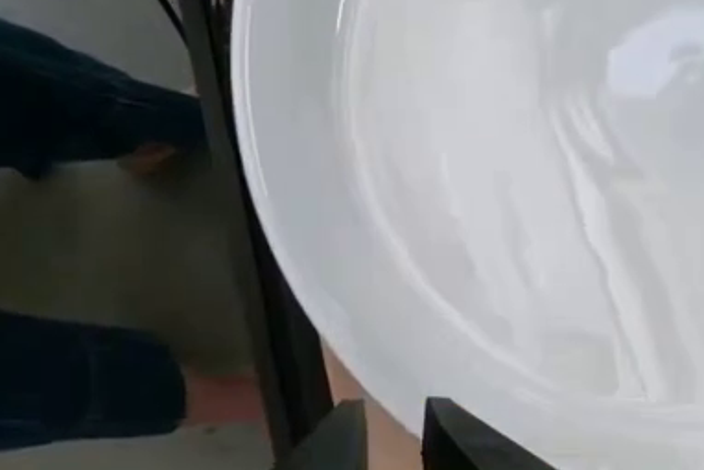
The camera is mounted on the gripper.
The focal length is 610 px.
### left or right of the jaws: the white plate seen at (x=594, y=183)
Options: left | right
right

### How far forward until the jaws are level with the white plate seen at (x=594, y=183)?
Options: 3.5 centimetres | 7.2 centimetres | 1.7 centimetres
7.2 centimetres

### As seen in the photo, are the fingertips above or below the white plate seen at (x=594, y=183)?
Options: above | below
below

